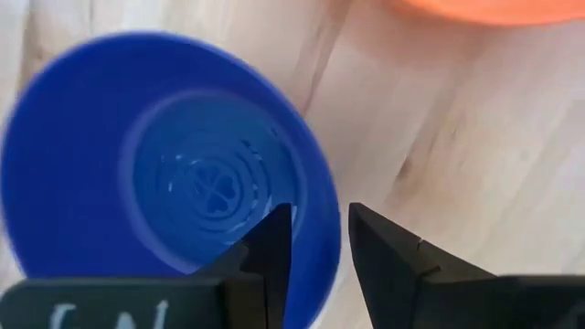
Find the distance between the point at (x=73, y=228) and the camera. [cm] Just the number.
11.8
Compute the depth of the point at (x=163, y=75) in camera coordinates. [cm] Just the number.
11.6
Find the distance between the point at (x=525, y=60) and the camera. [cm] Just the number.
11.3
